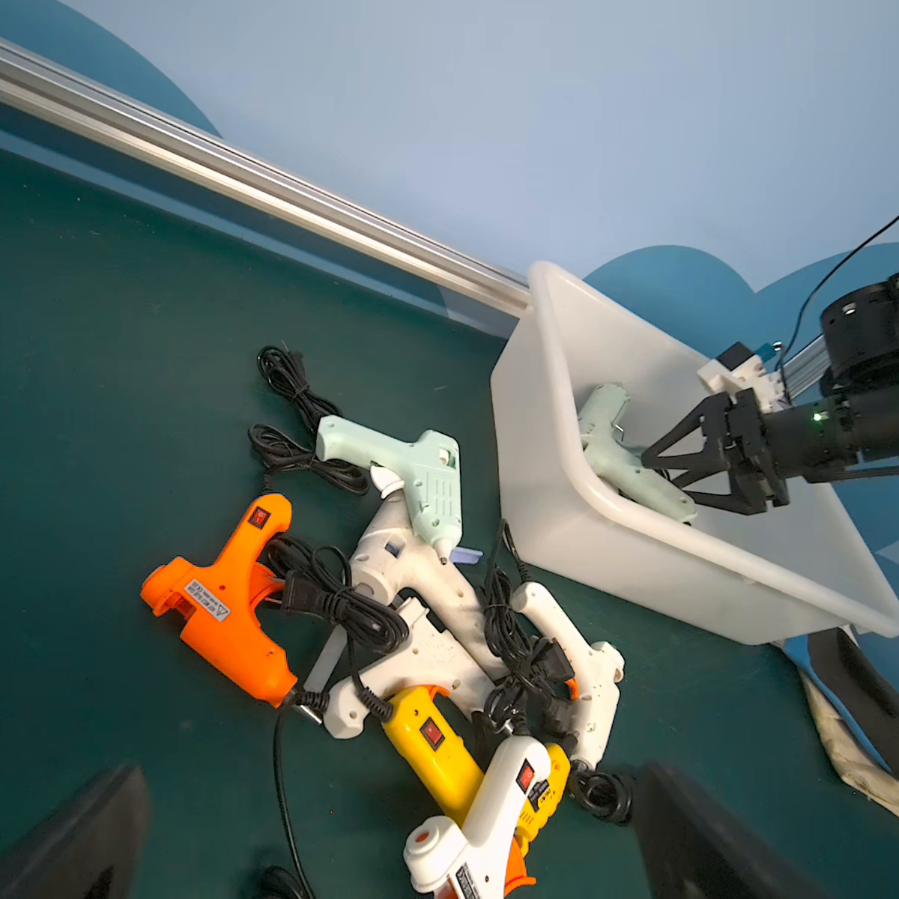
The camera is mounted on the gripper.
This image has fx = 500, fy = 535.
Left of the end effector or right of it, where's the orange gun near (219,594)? The answer is left.
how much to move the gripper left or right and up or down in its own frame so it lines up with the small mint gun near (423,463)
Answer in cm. You'd move 1.8 centimeters right and 6.7 centimeters down.
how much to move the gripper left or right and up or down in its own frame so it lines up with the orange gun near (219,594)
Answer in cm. Go 10.0 centimeters left and 9.6 centimeters down.
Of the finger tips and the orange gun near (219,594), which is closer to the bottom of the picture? The finger tips are nearer the bottom of the picture than the orange gun near (219,594).
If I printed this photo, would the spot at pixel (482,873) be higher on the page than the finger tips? No.
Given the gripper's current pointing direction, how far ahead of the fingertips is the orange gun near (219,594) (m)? About 0.161 meters.
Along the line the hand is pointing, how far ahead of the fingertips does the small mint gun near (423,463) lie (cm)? It's 25.8 centimeters.
